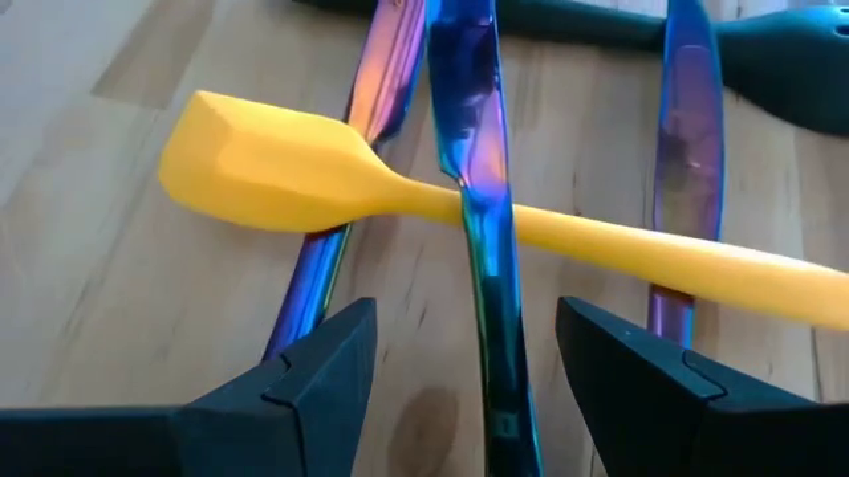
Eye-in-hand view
> With x counting up from the image's left edge, would assigning the dark spoon near [783, 47]'s x to the yellow spatula near [269, 166] by mistake give an x that is too large or too small?
too large
> As a shutter curtain closes across the frame starting from the right, which is hidden last, the yellow spatula near [269, 166] or the dark spoon near [783, 47]?
the yellow spatula
> If the screen darkens row by row starting at the top, which of the shiny blue-purple iridescent utensil near [691, 143] or the dark spoon near [783, 47] goes dark first?
the dark spoon
